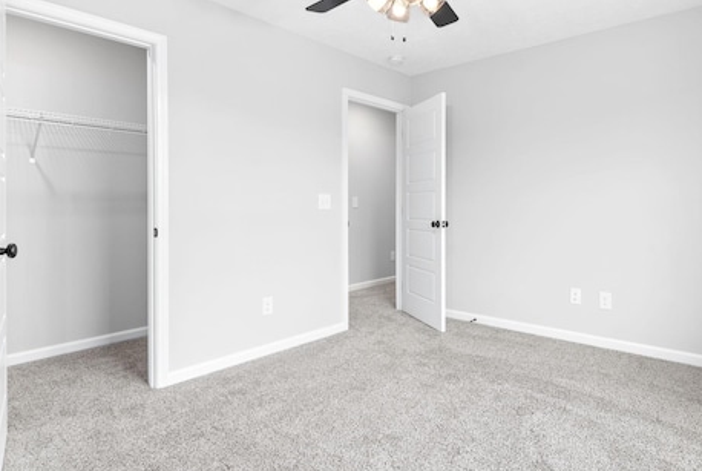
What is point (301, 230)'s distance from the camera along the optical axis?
351cm

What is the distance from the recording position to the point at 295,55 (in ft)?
11.0

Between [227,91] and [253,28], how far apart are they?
521 mm

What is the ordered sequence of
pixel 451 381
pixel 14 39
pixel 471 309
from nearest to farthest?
1. pixel 451 381
2. pixel 14 39
3. pixel 471 309

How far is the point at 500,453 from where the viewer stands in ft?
6.34

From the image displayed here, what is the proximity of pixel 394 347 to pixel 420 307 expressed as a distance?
0.80m

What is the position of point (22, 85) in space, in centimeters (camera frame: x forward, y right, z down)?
(326, -227, -106)

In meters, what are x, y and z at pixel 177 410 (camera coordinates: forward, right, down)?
(2.51, -0.90, 0.92)

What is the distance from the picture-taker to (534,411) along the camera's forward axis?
2.28 metres

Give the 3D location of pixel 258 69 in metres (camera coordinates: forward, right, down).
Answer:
(3.16, -0.65, -1.19)

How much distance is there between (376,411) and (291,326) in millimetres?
1270

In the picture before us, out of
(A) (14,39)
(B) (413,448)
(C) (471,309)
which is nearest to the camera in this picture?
(B) (413,448)

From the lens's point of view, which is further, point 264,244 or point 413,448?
point 264,244

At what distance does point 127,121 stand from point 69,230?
0.94 meters

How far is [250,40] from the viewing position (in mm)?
3093

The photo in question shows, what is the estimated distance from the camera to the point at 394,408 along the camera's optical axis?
2395 millimetres

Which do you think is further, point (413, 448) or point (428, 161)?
point (428, 161)

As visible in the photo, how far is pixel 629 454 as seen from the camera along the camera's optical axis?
1863mm

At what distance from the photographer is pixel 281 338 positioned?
3.41m

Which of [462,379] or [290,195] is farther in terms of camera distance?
[290,195]

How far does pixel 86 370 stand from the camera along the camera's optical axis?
315 centimetres

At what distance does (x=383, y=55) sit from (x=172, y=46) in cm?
179

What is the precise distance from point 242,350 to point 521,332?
2.24 m
